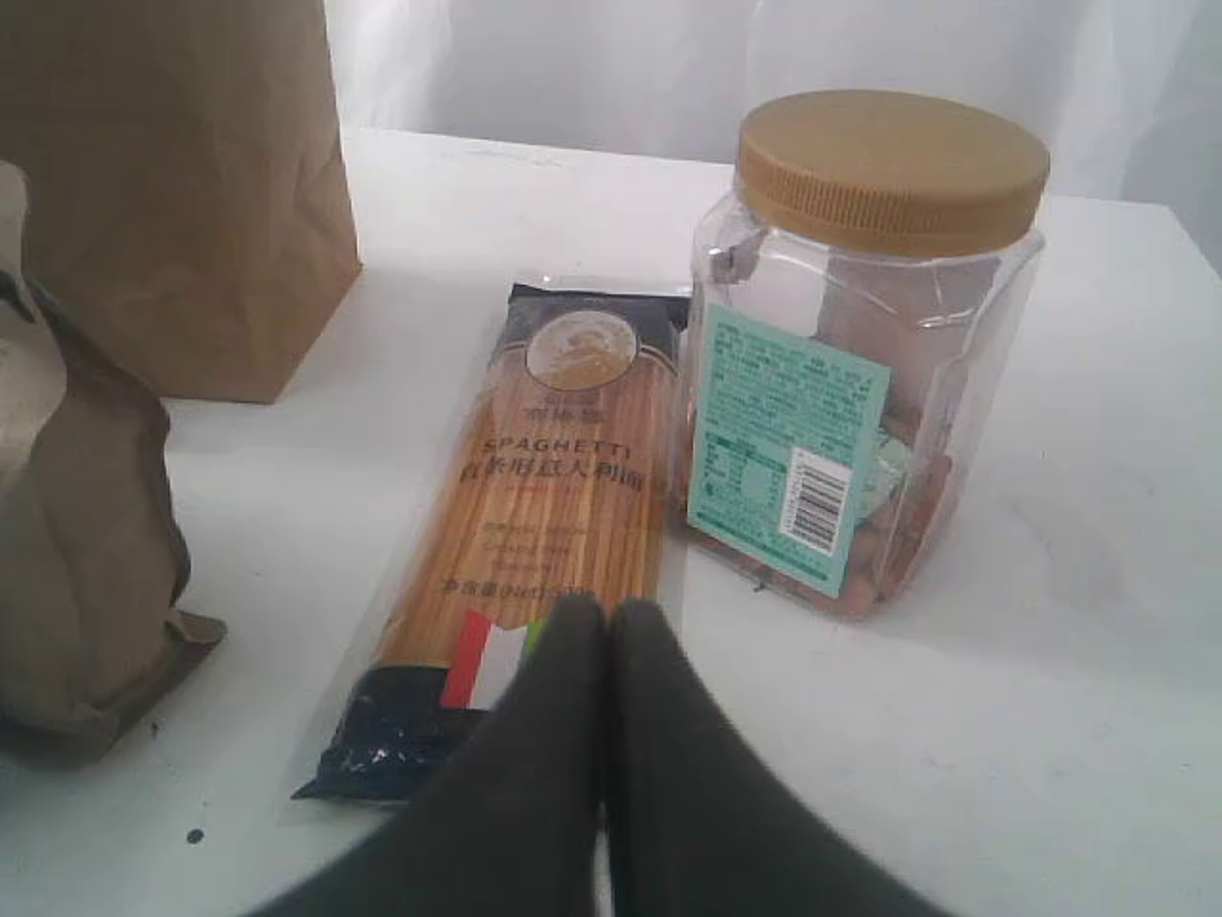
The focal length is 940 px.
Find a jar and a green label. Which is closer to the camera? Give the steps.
Jar: at (863, 262), depth ≈ 27.2 cm
Green label: at (791, 405), depth ≈ 30.9 cm
Comparison: 27.2 < 30.9
Closer: jar
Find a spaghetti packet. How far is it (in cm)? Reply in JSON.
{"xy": [548, 511], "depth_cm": 34.7}
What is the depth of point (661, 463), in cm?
38.3
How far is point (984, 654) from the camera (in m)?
0.336
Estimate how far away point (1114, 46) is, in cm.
69.2
